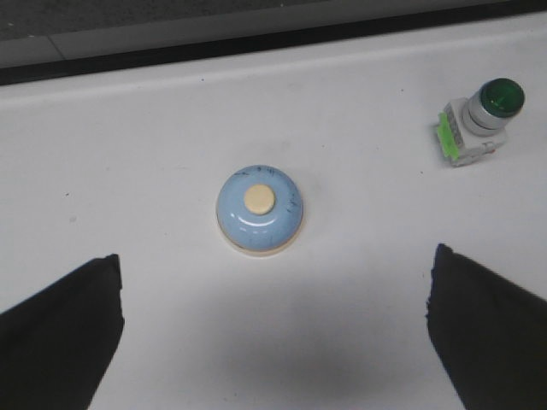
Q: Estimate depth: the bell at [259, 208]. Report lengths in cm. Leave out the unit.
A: 26.9
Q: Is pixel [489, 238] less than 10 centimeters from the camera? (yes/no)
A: no
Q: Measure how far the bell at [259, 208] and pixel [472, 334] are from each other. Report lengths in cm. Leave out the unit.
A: 19.3
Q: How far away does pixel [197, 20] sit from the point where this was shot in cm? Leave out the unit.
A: 30.9
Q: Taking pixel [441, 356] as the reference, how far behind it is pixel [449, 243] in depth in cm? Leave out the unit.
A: 21.5
